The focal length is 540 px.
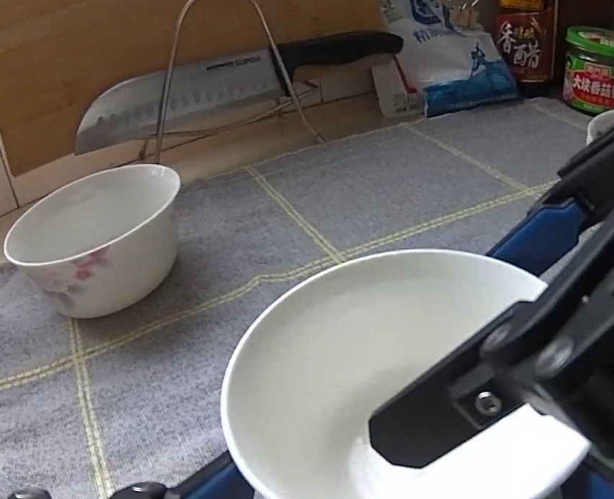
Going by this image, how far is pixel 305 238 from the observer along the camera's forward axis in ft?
1.086

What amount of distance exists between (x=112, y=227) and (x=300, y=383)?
0.217 m

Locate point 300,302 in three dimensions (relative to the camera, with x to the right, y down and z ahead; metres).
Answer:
(-0.002, 0.018, 0.184)

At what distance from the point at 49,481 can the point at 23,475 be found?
0.050 feet

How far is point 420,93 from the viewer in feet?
1.676

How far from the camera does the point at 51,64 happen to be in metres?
0.373

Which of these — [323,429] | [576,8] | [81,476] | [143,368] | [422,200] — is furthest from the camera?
[576,8]

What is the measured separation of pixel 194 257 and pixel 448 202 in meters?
0.167

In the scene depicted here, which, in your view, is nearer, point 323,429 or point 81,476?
point 323,429

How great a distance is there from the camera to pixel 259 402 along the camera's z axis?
158 millimetres

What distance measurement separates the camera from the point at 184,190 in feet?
1.360

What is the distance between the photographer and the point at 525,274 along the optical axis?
166 mm

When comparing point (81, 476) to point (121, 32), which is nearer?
point (81, 476)

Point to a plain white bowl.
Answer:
(387, 377)

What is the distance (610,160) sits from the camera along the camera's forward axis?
0.151 meters

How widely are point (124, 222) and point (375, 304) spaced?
21.1 cm

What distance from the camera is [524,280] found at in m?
0.166

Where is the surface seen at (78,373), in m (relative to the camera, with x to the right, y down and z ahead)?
(-0.119, 0.059, 0.255)
